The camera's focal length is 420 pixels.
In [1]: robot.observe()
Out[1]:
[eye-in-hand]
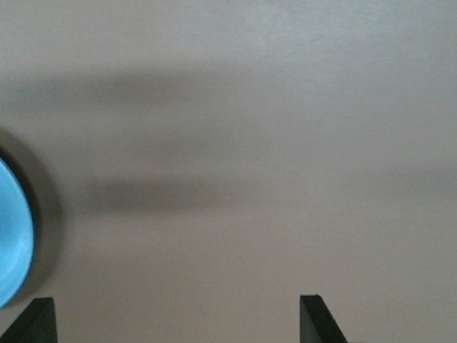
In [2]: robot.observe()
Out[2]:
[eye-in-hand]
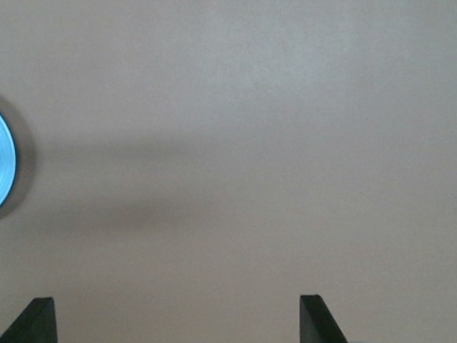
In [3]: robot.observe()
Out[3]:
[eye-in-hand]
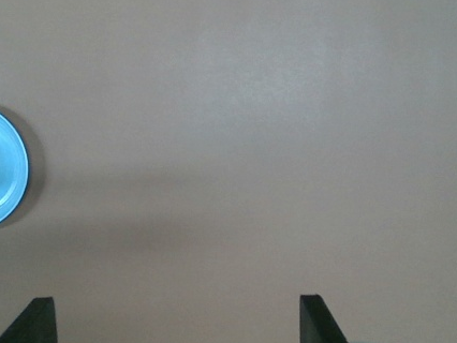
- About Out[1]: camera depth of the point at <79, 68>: 13.4 inches
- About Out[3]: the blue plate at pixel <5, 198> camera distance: 24.4 inches
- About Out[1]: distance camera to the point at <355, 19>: 12.9 inches
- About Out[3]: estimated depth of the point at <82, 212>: 25.2 inches
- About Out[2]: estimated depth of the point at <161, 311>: 24.1 inches
